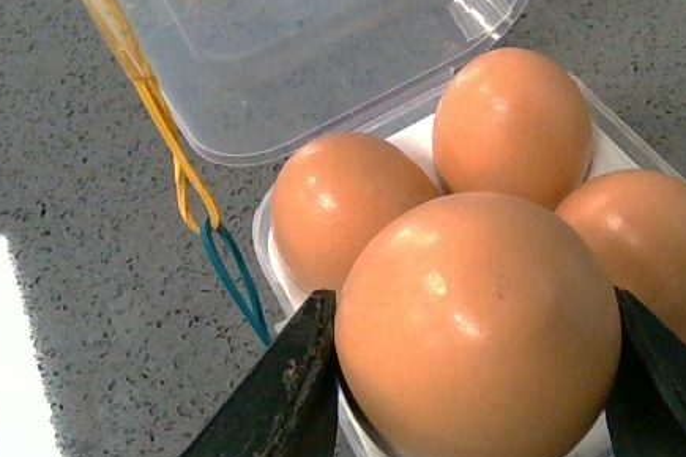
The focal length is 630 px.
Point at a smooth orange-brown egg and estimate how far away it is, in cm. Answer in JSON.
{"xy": [478, 322], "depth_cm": 7.5}
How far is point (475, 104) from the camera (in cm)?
15.2
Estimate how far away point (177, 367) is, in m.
0.18
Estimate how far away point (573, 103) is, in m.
0.16
